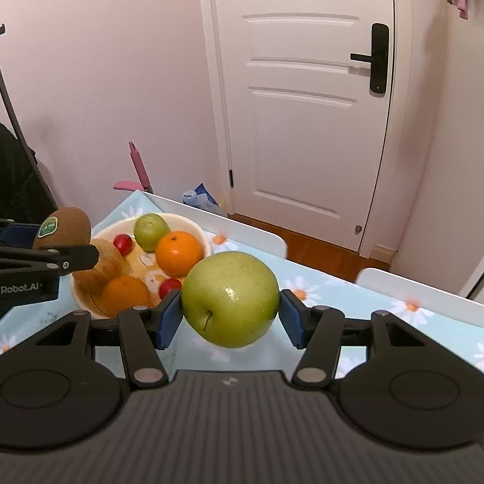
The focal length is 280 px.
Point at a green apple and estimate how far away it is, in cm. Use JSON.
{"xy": [229, 293], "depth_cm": 12.0}
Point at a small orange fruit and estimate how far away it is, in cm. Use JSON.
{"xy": [178, 252], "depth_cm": 34.4}
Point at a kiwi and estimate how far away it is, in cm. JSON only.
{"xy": [66, 226], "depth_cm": 17.8}
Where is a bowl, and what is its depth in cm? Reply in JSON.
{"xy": [176, 222], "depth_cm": 42.1}
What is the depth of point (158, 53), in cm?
90.8
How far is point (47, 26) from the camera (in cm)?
50.8
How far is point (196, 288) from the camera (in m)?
0.13
